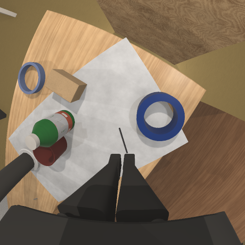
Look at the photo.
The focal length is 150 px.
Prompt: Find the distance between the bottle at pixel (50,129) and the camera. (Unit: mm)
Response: Roughly 288mm.

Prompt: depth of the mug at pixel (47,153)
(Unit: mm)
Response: Roughly 406mm.

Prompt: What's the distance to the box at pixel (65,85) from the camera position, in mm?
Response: Roughly 316mm.

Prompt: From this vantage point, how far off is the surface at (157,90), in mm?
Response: Roughly 350mm.

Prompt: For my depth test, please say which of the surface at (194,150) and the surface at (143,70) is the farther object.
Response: The surface at (194,150).

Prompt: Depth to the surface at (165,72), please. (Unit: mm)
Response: Roughly 335mm.

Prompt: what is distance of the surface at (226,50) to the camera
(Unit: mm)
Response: Roughly 935mm.

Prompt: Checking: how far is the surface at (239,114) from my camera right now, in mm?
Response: Roughly 1071mm.

